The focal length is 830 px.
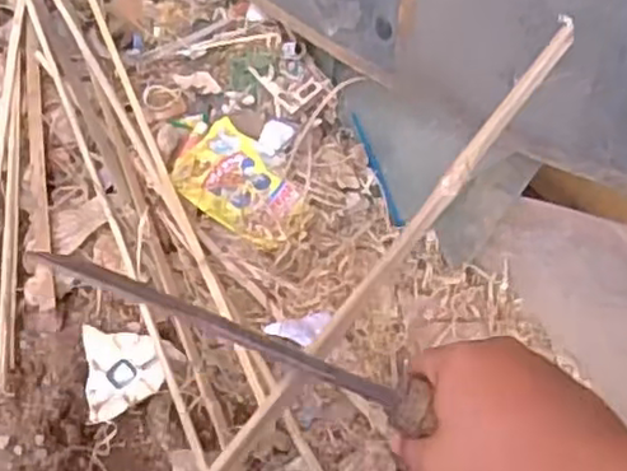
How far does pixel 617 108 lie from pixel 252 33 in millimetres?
527

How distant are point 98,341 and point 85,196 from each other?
7.32 inches

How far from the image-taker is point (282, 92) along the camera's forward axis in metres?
1.07

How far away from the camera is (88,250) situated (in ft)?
3.07

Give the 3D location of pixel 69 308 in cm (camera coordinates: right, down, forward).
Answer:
(-27.3, 8.2, 89.9)

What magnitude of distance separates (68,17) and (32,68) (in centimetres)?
9.5

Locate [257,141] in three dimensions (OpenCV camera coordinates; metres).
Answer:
(-0.071, -0.115, 1.019)

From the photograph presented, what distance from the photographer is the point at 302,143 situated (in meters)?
1.03

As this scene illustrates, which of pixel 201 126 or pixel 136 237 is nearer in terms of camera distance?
pixel 136 237

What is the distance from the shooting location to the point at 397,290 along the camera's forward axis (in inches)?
36.33

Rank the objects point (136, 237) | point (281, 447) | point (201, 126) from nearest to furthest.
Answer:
1. point (281, 447)
2. point (136, 237)
3. point (201, 126)

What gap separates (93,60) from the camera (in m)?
1.07

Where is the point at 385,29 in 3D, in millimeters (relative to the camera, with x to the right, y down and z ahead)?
(76, -221, 905)

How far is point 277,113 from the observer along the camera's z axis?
1048 mm

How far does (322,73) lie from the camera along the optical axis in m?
1.08

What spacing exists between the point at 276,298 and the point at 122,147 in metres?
0.27

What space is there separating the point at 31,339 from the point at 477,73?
1.788 ft

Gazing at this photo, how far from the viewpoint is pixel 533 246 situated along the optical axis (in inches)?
35.24

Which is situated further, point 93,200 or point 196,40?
point 196,40

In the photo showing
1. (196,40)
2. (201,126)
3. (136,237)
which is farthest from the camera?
(196,40)

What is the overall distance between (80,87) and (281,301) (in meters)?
0.39

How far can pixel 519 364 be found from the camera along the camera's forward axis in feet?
1.38

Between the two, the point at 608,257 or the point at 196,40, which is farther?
the point at 196,40
